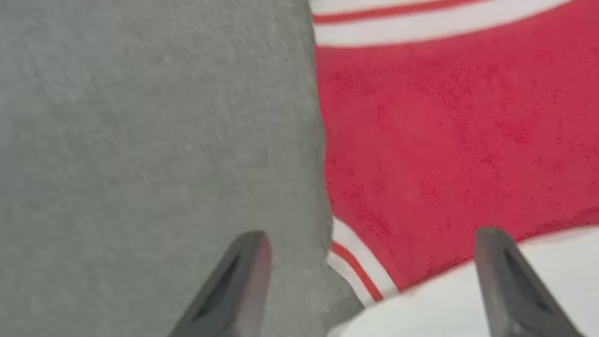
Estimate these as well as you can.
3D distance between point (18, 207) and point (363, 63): 134 millimeters
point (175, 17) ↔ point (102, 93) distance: 38 millimeters
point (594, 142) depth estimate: 183 millimeters
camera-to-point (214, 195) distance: 197 millimeters
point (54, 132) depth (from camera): 198 millimeters
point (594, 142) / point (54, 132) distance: 201 millimeters
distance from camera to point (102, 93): 197 millimeters
